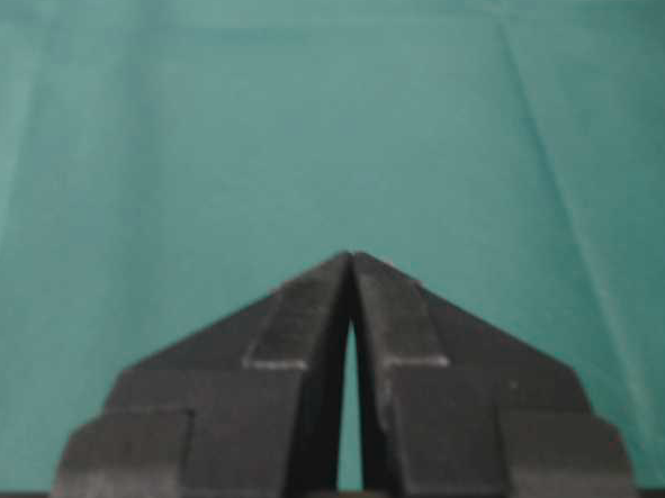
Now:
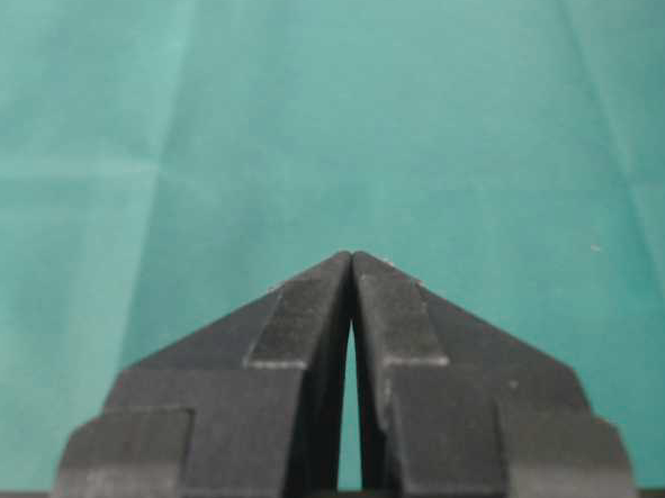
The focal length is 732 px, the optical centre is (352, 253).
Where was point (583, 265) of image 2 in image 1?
out of view
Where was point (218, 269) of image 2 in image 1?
out of view
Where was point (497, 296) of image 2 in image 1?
out of view
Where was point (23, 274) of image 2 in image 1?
out of view
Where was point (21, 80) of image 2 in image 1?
out of view
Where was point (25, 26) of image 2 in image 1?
out of view
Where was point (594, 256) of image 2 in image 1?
out of view
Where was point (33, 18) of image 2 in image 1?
out of view
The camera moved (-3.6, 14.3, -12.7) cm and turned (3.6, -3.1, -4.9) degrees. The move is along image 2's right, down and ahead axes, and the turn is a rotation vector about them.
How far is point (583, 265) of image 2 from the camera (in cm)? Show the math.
Same point in image 1: out of view, so can't triangulate
Depth ≈ 34.5 cm
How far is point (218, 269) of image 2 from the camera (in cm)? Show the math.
Same point in image 1: out of view, so can't triangulate
Depth ≈ 34.3 cm
